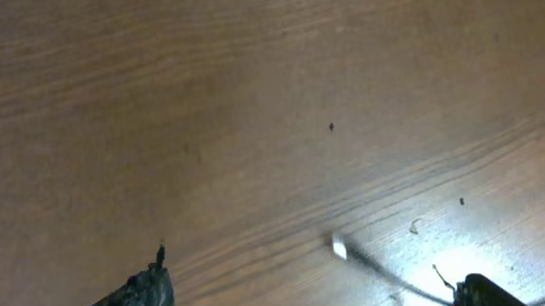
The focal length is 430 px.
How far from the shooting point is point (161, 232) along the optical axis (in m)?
0.320

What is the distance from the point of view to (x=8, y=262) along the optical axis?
0.295m

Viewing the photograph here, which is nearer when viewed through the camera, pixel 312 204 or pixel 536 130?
pixel 312 204

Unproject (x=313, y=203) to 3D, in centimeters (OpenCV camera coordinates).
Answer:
(3.5, 4.2, 35.3)

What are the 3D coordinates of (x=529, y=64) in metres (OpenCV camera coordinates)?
(0.279, -0.096, 0.427)

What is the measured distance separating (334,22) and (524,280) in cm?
32.7

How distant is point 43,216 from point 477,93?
385 mm

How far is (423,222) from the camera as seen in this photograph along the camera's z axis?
1.254 feet

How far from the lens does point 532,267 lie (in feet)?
1.372

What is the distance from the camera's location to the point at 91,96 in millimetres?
311

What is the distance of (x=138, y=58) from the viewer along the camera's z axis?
320 mm

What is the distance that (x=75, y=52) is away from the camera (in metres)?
0.309

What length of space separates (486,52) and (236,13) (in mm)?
257

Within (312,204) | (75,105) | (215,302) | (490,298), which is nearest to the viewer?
(490,298)

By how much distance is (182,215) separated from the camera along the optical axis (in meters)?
0.325

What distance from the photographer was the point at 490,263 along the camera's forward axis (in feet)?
1.321

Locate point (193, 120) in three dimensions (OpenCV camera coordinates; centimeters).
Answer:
(-5.8, -2.4, 32.9)

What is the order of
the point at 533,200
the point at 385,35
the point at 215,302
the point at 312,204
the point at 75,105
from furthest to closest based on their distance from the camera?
the point at 533,200, the point at 385,35, the point at 312,204, the point at 215,302, the point at 75,105

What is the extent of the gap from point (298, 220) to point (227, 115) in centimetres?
10.1

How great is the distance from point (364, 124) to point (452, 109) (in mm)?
99

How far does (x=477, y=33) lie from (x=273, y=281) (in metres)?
0.313

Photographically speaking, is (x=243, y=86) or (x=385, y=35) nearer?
(x=243, y=86)

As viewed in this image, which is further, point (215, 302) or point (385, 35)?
point (385, 35)
